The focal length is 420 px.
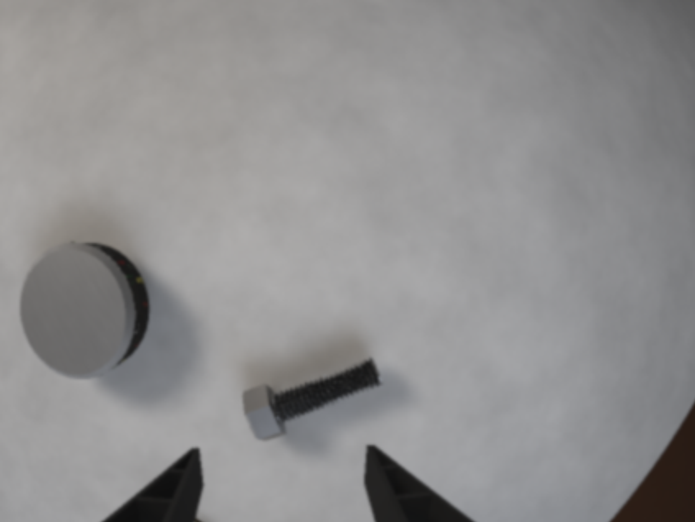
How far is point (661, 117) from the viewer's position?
295 millimetres

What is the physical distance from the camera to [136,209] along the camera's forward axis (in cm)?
24.1

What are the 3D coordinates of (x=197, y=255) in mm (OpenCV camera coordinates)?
(-93, -5, 247)

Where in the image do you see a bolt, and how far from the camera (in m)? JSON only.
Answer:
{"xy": [302, 399], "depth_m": 0.235}

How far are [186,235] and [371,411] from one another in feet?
0.544

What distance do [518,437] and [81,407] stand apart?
32.5 cm

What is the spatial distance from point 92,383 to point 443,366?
0.242 m

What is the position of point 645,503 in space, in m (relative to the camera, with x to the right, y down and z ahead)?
(1.406, 0.989, 1.321)

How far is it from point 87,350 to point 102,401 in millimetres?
59

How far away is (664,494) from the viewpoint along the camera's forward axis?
1.340m

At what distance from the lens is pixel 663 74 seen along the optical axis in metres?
0.296

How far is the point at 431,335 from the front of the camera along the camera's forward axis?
0.267 m

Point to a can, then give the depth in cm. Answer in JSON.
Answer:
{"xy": [84, 309], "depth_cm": 20.4}

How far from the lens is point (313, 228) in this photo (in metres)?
0.256

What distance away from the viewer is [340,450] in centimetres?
26.0

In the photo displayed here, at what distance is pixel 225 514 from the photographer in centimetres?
25.0
